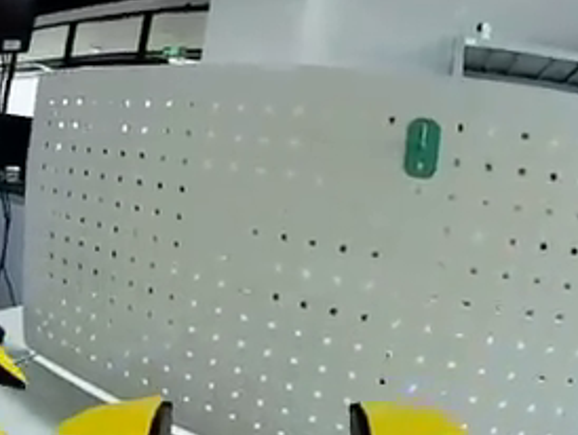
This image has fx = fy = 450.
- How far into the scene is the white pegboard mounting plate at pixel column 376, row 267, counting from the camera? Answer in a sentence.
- Its depth is about 13.3 inches.
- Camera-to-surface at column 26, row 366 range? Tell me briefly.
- 18.6 inches, roughly.
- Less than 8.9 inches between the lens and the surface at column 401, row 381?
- no
